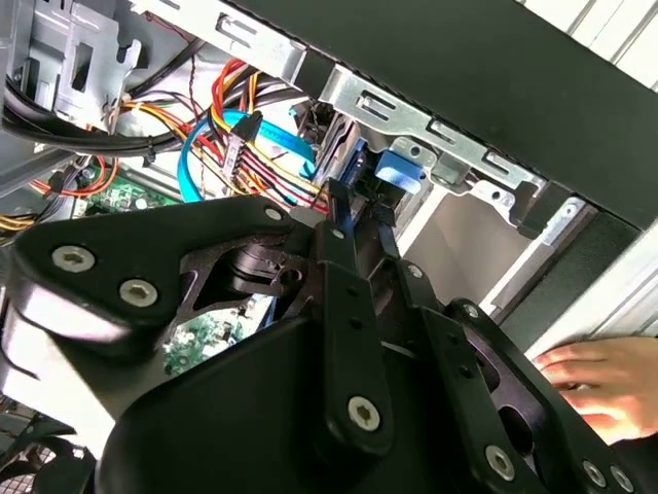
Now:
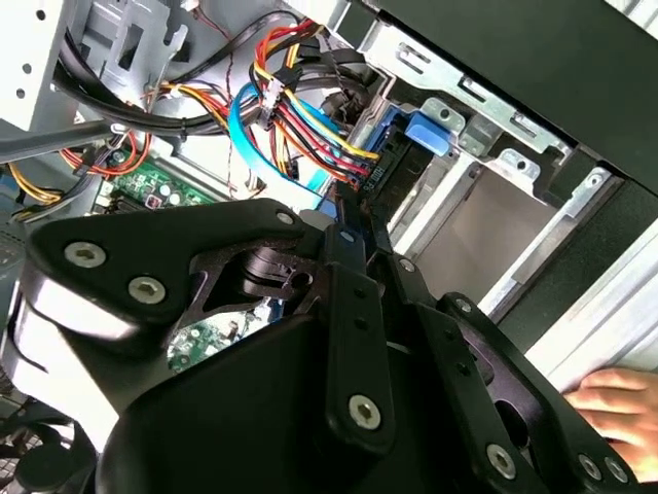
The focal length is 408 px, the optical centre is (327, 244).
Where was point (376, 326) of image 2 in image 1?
on the gripper
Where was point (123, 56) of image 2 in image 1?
[77, 74]
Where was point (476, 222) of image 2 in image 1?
[458, 219]
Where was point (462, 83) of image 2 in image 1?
[430, 127]
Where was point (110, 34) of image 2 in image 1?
[59, 45]
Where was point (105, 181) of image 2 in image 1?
[78, 199]
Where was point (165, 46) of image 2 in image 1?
[119, 64]
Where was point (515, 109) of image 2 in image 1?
[486, 149]
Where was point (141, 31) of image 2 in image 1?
[91, 49]
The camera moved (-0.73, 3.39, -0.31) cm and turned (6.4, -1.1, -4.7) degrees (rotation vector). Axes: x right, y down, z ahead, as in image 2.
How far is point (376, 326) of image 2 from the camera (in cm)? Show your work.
In image 1: it moves with the camera, so can't triangulate
Estimated depth ≈ 8.6 cm
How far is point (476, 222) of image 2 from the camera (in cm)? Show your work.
In image 1: (458, 219)
Lens distortion: small
With the camera's turn undone = (458, 219) rotated by (-6.4, 1.1, 4.7) degrees = (467, 276)
Parallax in y = 276 − 222 = 54 px
Pixels from centre = 276 − 244 = 32 px
Depth = (focal length × move down − pixels from centre × move ahead) / parallax = (408 × 3.39 − 32 × (-0.31)) / 54 = (1383.12 − (-9.92)) / 54 = 1393.04 / 54 = 25.8 cm
